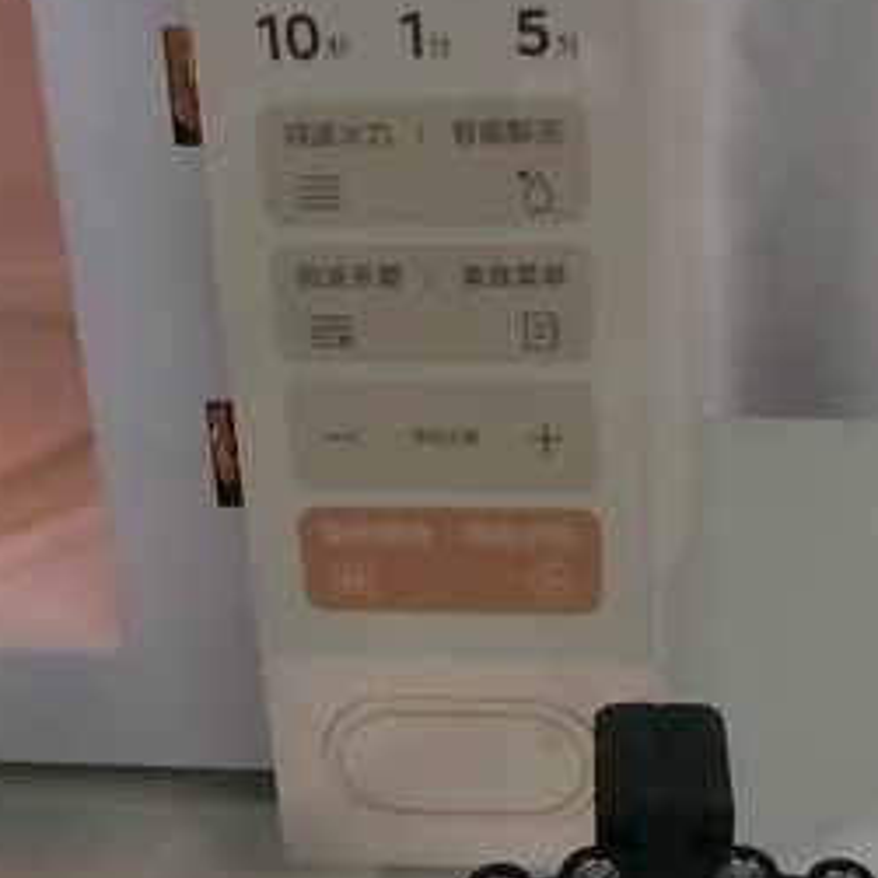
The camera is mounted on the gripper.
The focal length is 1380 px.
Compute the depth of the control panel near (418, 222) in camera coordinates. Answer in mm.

249

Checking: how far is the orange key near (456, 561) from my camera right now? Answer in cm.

26.9

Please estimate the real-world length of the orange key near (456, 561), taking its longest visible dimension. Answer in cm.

5.9

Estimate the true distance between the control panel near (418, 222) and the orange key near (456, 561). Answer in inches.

2.7

